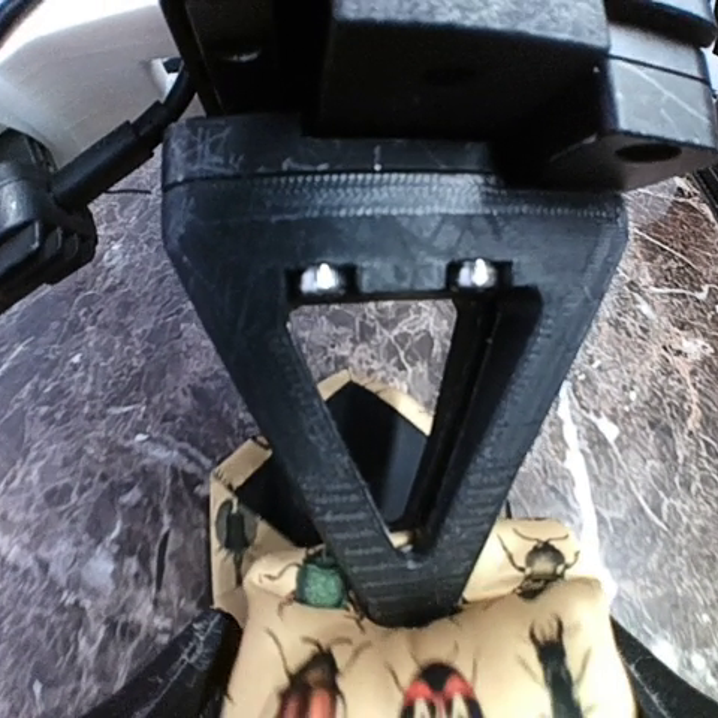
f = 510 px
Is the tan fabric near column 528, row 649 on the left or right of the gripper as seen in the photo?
Aligning the TCP with the tan fabric near column 528, row 649 requires a shift to the right.

